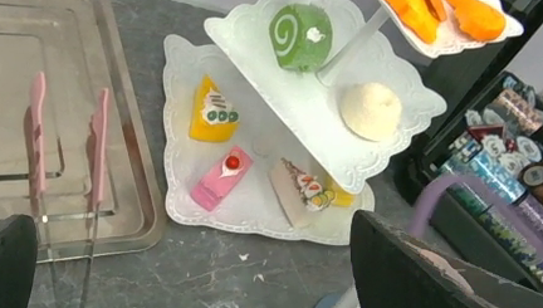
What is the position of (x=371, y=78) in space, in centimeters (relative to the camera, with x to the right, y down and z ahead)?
(9.4, -7.3, 54.4)

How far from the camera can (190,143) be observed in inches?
22.45

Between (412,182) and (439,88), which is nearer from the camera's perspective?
(439,88)

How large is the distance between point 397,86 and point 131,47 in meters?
0.30

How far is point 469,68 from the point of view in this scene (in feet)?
1.86

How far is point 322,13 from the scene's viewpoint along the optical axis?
1.653ft

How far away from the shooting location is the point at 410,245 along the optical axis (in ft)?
0.40

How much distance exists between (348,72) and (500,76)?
0.39 meters

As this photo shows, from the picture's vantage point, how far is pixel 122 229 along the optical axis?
0.49m

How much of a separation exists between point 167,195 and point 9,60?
0.717 feet

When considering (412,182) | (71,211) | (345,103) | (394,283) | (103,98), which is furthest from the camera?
(412,182)

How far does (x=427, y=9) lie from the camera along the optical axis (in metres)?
0.41

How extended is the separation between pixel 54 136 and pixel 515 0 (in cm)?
44.3

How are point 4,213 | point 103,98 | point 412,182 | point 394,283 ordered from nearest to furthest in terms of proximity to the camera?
point 394,283, point 4,213, point 103,98, point 412,182

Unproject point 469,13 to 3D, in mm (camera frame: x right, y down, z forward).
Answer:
(147, -106, 434)

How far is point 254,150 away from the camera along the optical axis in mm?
610

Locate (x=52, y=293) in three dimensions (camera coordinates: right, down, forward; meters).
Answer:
(-0.181, 0.115, 0.426)

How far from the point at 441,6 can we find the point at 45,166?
360 millimetres

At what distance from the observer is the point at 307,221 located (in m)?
0.57

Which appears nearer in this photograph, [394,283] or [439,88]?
[394,283]

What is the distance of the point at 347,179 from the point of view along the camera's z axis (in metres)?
0.46

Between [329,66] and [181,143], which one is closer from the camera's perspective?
[329,66]

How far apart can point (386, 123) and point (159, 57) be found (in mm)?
277
